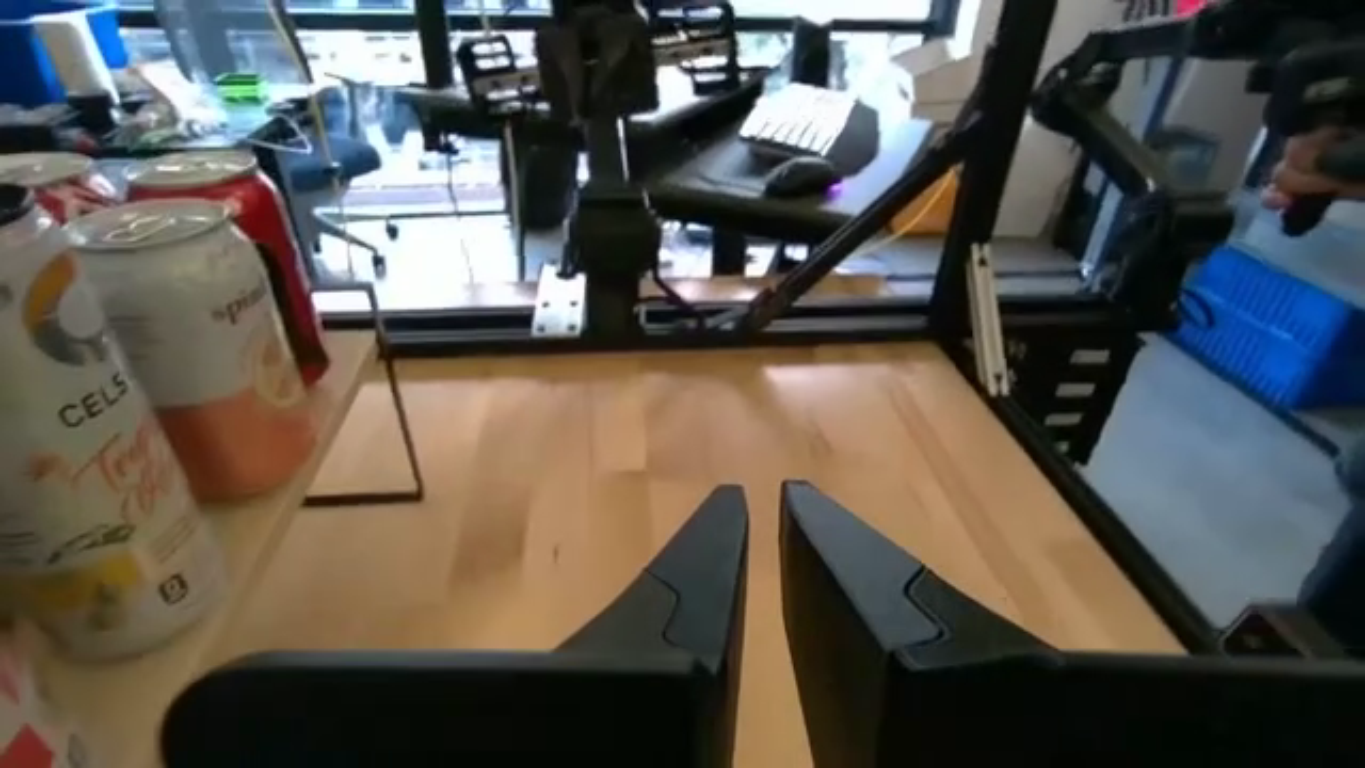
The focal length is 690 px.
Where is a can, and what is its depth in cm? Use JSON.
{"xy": [167, 257], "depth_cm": 25.4}
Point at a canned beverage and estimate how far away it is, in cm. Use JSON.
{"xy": [111, 564], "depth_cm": 22.4}
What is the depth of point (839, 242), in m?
0.68
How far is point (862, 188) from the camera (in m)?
0.98
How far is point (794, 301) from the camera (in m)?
0.78
